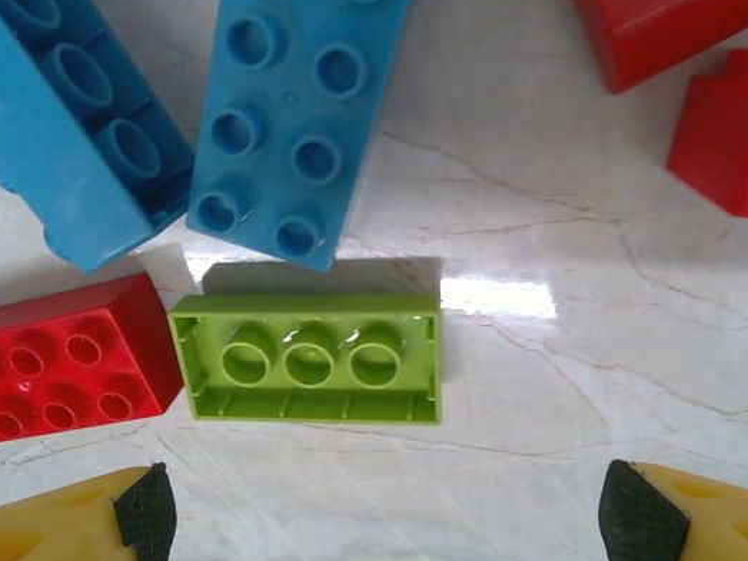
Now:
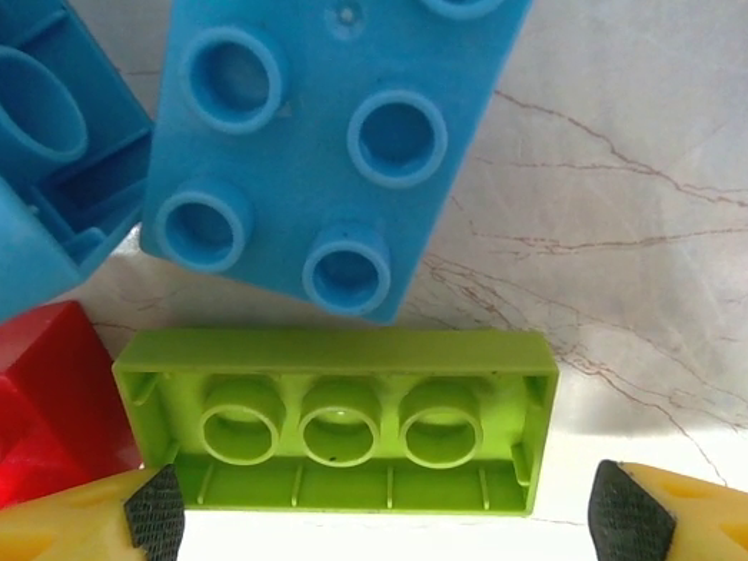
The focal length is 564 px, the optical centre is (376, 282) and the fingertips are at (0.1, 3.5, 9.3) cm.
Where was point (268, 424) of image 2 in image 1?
[263, 356]
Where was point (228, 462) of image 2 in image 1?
[239, 386]
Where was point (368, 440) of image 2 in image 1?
[327, 368]
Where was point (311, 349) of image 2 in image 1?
[289, 303]
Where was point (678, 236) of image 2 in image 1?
[526, 225]
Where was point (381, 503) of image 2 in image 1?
[339, 415]
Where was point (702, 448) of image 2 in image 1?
[577, 385]
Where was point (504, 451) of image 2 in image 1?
[420, 379]
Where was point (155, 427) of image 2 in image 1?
[192, 354]
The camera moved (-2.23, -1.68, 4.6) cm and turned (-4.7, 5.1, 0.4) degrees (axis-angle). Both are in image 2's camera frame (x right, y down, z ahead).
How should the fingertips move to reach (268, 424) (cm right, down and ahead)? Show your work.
In image 1: (263, 356)
Lens distortion: small
With the camera's turn undone = (263, 356) rotated by (4.7, -5.1, -0.4) degrees = (211, 311)
Disparity in y = 311 − 424 = -113 px
Pixels from centre = 311 − 282 = 29 px
Depth = (focal length × move down − pixels from centre × move ahead) / disparity = (564 × (-1.68) − 29 × 4.6) / (-113) = (-947.52 − 133.4) / (-113) = -1080.92 / (-113) = 9.6 cm
Right of the camera = (x − centre x) × depth / focal length = (268 − 376) × 9.6 / 564 = -1.8 cm
Down from the camera = (y − centre y) × depth / focal length = (424 − 282) × 9.6 / 564 = 2.4 cm
Offset = (right, down, depth) − fingertips = (-1.8, 2.4, 9.6) − (0.1, 3.5, 9.3) = (-1.9, -1.1, 0.3) cm
Would the fingertips close on that exact spot? maybe
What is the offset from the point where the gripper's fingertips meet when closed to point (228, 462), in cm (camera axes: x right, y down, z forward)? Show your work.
In image 1: (239, 386)
Lens distortion: small
With the camera's turn undone = (239, 386) rotated by (4.7, -5.1, -0.4) degrees = (187, 342)
Disparity in y = 342 − 462 = -120 px
Pixels from centre = 342 − 282 = 60 px
Depth = (focal length × move down − pixels from centre × move ahead) / disparity = (564 × (-1.68) − 60 × 4.6) / (-120) = (-947.52 − 276) / (-120) = -1223.52 / (-120) = 10.2 cm
Right of the camera = (x − centre x) × depth / focal length = (228 − 376) × 10.2 / 564 = -2.7 cm
Down from the camera = (y − centre y) × depth / focal length = (462 − 282) × 10.2 / 564 = 3.3 cm
Offset = (right, down, depth) − fingertips = (-2.7, 3.3, 10.2) − (0.1, 3.5, 9.3) = (-2.8, -0.2, 0.9) cm
Would the fingertips close on that exact spot? maybe
